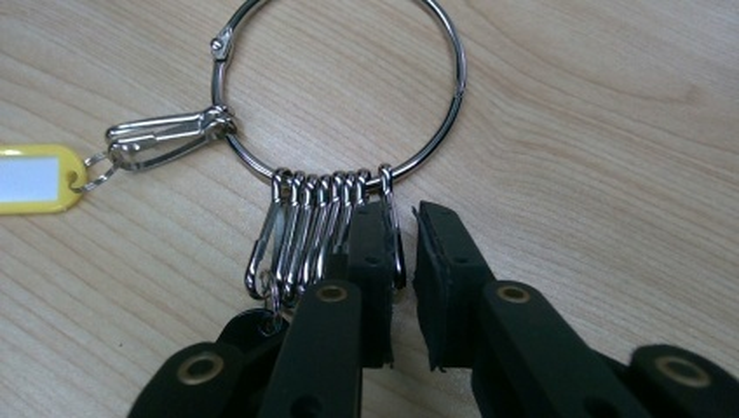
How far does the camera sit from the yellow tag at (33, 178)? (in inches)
The distance from the camera to the yellow tag at (33, 178) is 4.6 inches.

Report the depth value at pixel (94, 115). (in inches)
The estimated depth of pixel (94, 115) from the camera is 5.0 inches.

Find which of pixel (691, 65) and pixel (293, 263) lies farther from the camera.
Of pixel (691, 65) and pixel (293, 263), the camera is farther from pixel (691, 65).

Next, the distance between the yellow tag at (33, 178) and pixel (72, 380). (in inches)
Going straight from the yellow tag at (33, 178) to pixel (72, 380) covers 2.5 inches.

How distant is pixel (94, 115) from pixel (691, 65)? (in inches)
The straight-line distance between pixel (691, 65) and pixel (94, 115) is 8.0 inches.

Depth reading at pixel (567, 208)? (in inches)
Pixel (567, 208) lies at roughly 4.6 inches from the camera.

